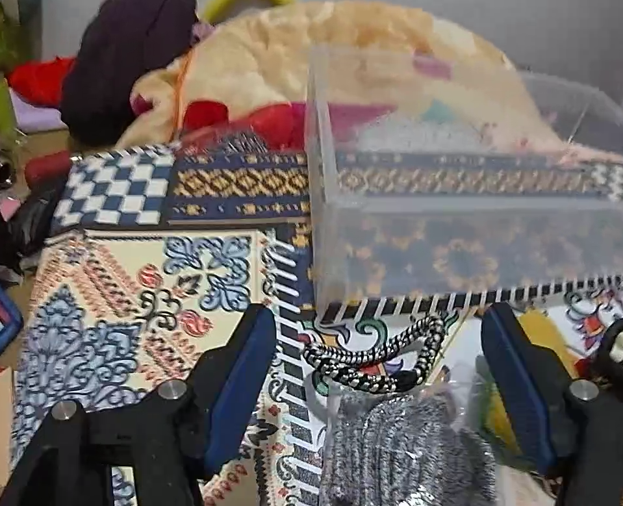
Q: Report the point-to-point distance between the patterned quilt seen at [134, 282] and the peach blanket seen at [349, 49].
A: 8.0 inches
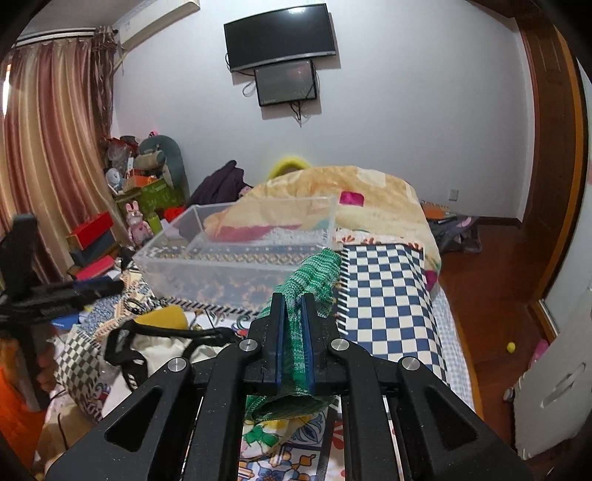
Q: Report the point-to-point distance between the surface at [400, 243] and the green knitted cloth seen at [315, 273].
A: 9.5 inches
